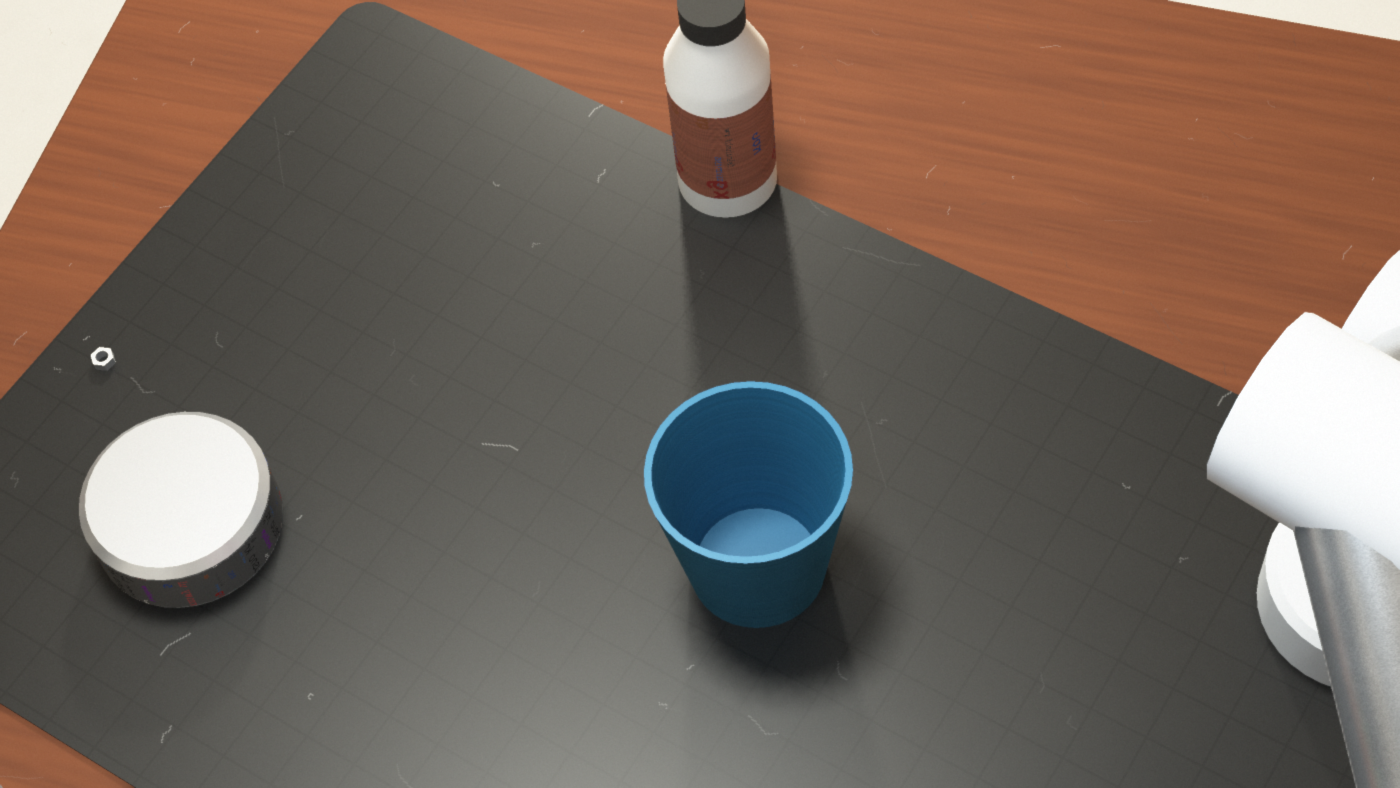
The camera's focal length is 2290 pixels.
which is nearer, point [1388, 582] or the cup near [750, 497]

Point [1388, 582].

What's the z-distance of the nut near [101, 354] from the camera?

1089 millimeters.

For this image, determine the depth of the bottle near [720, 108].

1038 millimeters.

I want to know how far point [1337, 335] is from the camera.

727 millimeters.

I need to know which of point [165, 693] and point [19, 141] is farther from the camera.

Point [19, 141].

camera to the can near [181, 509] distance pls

1003 millimeters.

